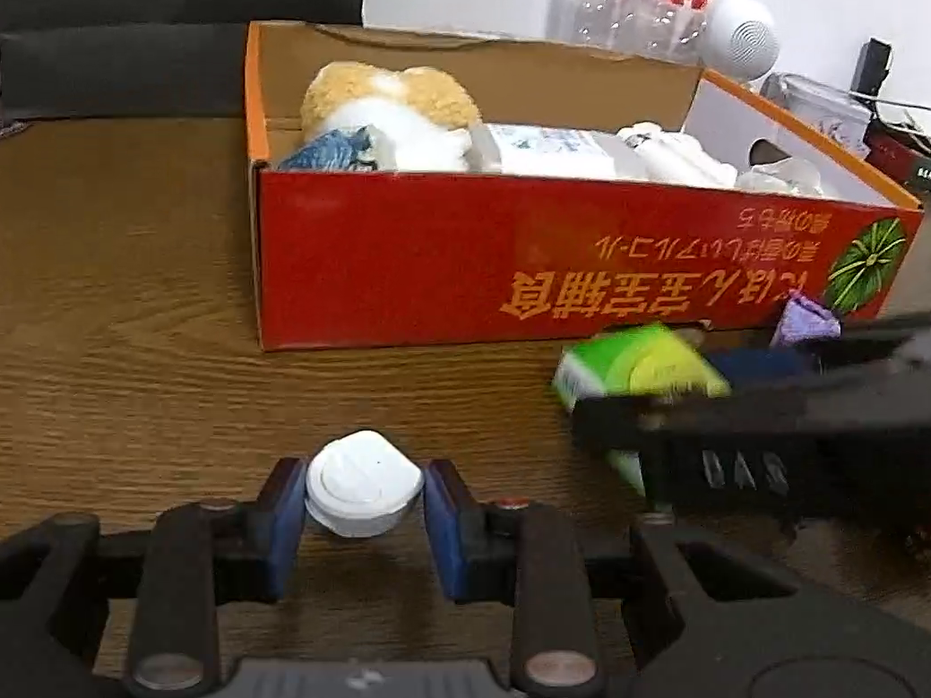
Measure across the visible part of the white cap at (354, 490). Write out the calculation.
Real span ≈ 2.6 cm
Edges: (327, 528), (391, 442)
Span in the image = √((391 - 327)² + (528 - 442)²) = 107 px
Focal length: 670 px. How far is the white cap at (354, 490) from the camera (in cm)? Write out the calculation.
Depth = focal length × real span / span in the image = 670 × 2.6 / 107 = 16.3 cm
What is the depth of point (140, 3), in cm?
38.8
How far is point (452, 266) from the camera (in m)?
0.223
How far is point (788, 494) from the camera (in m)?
0.125
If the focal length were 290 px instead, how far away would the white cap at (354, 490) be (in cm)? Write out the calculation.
Depth = focal length × real span / span in the image = 290 × 2.6 / 107 = 7.0 cm
